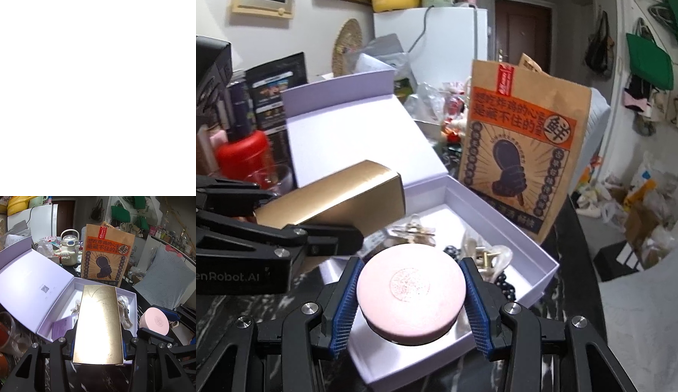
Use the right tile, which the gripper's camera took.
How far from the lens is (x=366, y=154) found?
347mm

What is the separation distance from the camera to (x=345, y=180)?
150 mm

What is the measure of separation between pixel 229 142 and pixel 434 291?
15.86 inches

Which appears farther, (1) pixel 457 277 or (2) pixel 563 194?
(2) pixel 563 194

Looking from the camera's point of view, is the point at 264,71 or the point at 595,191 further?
the point at 595,191

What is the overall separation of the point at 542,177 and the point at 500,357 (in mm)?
248

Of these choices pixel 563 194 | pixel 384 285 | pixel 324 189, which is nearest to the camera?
pixel 384 285

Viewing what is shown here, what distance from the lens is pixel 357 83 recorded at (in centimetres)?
39.0

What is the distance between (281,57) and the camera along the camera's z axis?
19.59 inches

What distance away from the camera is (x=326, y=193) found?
138 millimetres

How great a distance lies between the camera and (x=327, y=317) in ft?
0.225

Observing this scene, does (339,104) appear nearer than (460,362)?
No

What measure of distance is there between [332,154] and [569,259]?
393 mm

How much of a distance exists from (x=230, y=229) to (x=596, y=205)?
6.605 feet

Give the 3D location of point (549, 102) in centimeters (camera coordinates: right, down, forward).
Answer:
(12.7, -10.3, 22.6)

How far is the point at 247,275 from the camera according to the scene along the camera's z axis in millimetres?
63

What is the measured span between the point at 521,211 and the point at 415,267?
242 millimetres

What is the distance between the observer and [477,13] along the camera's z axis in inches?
29.91

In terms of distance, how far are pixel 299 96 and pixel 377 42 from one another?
0.315 metres

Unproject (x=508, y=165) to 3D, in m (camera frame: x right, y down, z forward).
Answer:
(0.094, -0.040, 0.299)

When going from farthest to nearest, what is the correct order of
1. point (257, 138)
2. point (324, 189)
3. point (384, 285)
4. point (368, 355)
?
point (257, 138) → point (368, 355) → point (324, 189) → point (384, 285)

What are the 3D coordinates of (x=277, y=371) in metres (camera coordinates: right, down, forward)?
(-0.161, 0.187, 0.152)

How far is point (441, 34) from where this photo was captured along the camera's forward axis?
834mm
